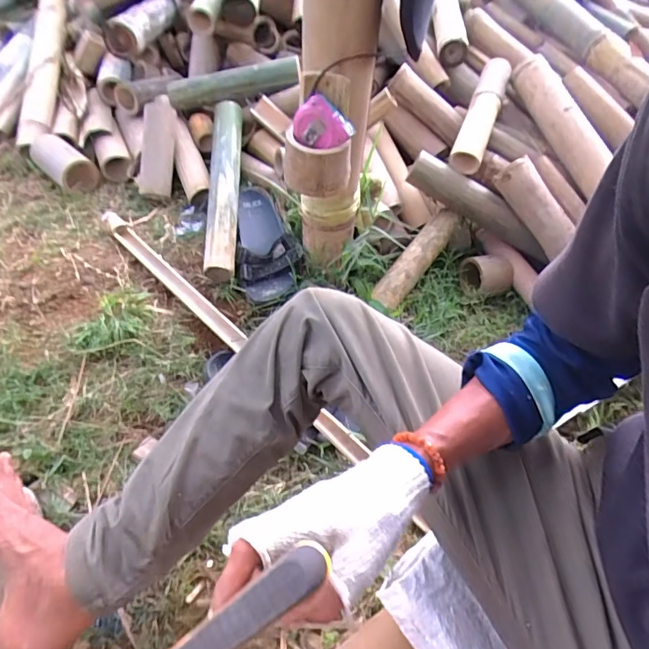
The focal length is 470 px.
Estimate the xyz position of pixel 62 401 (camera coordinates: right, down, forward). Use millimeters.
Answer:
(-410, 120, 743)

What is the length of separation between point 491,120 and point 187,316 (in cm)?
75.8

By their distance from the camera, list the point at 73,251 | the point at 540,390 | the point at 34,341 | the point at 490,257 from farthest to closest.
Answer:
the point at 490,257, the point at 73,251, the point at 34,341, the point at 540,390

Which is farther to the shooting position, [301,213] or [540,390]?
[301,213]

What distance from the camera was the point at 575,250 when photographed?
346 mm

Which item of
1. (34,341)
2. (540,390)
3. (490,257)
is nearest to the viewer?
(540,390)

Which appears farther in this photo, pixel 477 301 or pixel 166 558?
pixel 477 301

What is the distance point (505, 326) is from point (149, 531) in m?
0.724

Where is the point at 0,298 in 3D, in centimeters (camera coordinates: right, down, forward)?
(-56.1, -4.4, 82.3)

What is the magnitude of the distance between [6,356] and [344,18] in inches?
27.76

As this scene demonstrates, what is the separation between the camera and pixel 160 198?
102.2 centimetres

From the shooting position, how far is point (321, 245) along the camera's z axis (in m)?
0.835

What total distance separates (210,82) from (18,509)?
924 millimetres

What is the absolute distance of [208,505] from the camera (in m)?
0.516

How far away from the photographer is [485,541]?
40.8 cm

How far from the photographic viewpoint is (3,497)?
1.755 ft

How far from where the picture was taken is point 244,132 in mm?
1097

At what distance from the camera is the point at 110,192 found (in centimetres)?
103.6

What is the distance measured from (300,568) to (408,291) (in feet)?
2.328

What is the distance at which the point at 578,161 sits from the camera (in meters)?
0.927

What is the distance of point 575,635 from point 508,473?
0.126 metres

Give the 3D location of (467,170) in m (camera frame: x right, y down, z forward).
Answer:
(0.292, -0.312, 0.965)

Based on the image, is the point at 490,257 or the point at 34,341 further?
the point at 490,257
